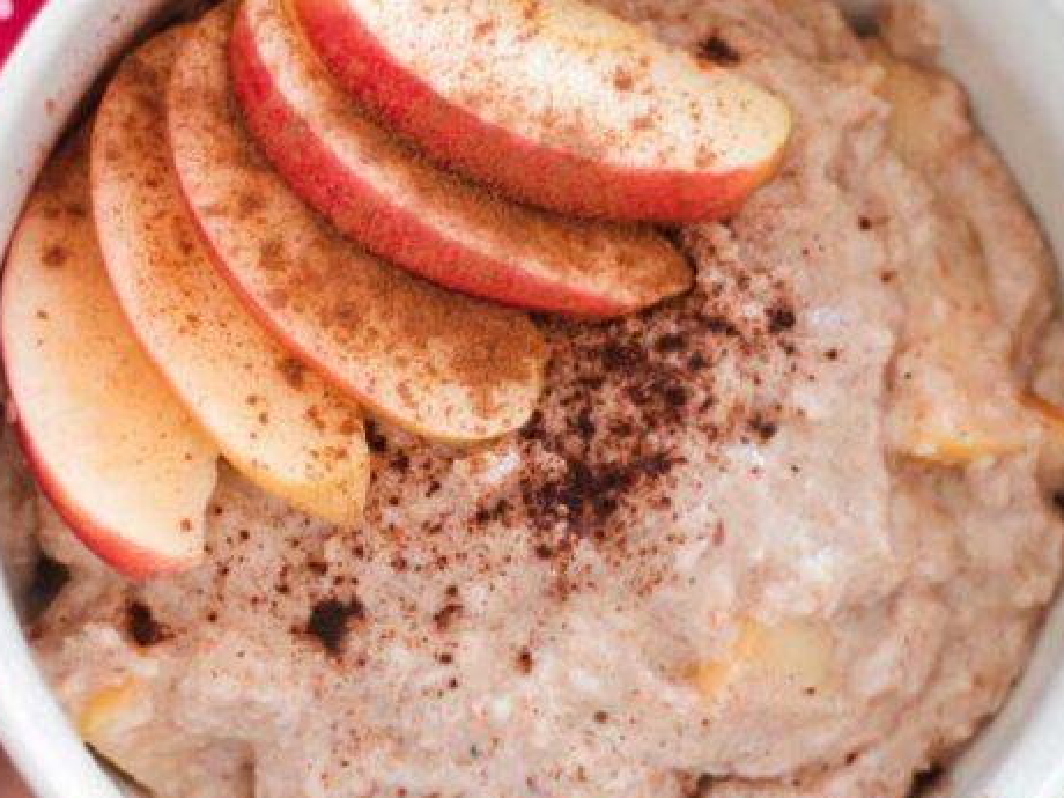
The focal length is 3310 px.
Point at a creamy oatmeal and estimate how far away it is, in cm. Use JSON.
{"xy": [634, 530], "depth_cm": 39.4}
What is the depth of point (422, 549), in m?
0.395
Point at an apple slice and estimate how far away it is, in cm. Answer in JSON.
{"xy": [521, 72], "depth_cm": 38.4}
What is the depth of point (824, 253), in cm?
39.7
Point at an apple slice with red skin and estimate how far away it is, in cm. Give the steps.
Position in the image: (211, 313)
Edges: (98, 105), (336, 521)
Size in the image = √((336 - 98)² + (521 - 105)²) = 479 px
Actual size ≈ 5.6 cm
Distance = focal length · actual size / size in the image = 3310 · 5.6 / 479 = 38.7 cm
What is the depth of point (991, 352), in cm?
40.2
